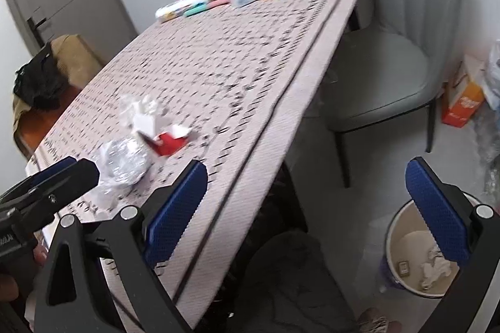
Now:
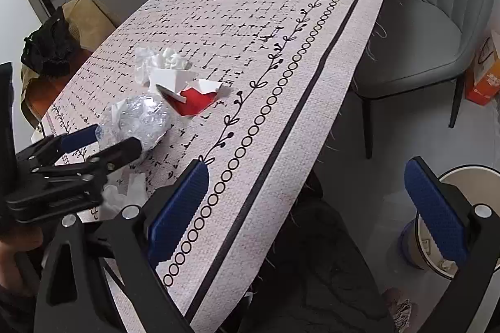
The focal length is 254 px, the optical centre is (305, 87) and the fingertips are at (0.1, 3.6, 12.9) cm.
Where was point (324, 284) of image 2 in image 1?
[291, 302]
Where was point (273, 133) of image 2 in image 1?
[231, 171]
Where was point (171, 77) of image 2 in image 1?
[150, 122]
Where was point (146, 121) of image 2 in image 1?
[130, 160]
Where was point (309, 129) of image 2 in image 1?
[260, 167]
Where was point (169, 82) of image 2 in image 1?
[148, 127]
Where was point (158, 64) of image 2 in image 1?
[139, 110]
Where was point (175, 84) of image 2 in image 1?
[154, 128]
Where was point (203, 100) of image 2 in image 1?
[176, 143]
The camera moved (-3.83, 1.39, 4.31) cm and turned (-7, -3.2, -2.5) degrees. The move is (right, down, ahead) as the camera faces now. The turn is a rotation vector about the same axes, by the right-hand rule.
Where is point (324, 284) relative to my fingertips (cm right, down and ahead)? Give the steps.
Same point in image 1: (291, 302)
Lens distortion: too large to triangulate
Estimated depth: about 22.9 cm
Right of the camera: about 2.2 cm
Down from the camera: about 22.9 cm
From the fingertips = (right, down, depth) - fingertips = (2.2, 22.9, 22.9) - (0.1, 3.6, 12.9) = (2.1, 19.3, 10.0) cm
Between the fingers? no
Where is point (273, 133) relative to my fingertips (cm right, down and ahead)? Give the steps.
Same point in image 1: (231, 171)
Lens distortion: too large to triangulate
Estimated depth: about 21.2 cm
Right of the camera = (x - centre x) * depth / focal length = (273 - 305) * 21.2 / 254 = -2.7 cm
Down from the camera = (y - centre y) * depth / focal length = (133 - 87) * 21.2 / 254 = 3.8 cm
From the fingertips = (right, down, depth) - fingertips = (-2.7, 3.8, 21.2) - (0.1, 3.6, 12.9) = (-2.8, 0.2, 8.3) cm
Between the fingers? no
